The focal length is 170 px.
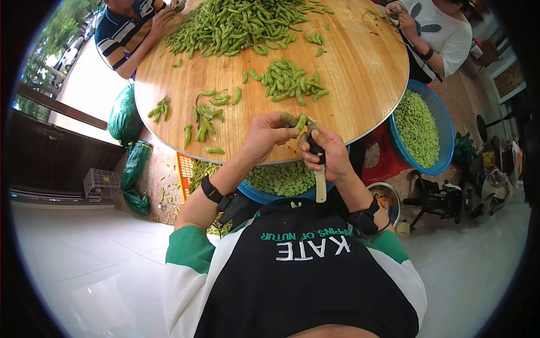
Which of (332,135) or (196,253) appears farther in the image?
(332,135)

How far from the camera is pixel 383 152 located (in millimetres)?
687

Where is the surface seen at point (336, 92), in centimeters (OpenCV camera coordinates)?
(16.9, -18.8, 41.0)

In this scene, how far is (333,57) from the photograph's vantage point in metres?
0.423

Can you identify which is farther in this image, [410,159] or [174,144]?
[410,159]

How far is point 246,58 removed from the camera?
0.447m

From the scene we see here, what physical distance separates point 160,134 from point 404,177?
154.8 centimetres

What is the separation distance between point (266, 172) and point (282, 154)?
0.195m

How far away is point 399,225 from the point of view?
0.979 m

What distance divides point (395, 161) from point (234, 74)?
728mm

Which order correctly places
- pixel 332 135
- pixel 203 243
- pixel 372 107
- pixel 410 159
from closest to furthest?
pixel 203 243 → pixel 332 135 → pixel 372 107 → pixel 410 159

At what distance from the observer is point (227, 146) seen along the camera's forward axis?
415mm

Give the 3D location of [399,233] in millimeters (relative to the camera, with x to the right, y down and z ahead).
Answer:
(950, 526, 952)

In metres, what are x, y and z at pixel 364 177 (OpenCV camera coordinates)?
(0.566, 0.087, 0.957)

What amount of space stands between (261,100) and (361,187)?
0.315 m

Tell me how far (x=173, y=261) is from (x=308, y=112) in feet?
1.396

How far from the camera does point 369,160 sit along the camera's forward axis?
3.668ft

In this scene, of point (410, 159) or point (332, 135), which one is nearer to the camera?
point (332, 135)

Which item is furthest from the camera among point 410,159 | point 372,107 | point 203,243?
point 410,159

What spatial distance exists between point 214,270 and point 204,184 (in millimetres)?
180

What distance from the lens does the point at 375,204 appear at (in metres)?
0.323

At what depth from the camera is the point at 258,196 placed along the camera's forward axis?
1.717 ft

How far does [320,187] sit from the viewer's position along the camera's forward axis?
34.7 centimetres
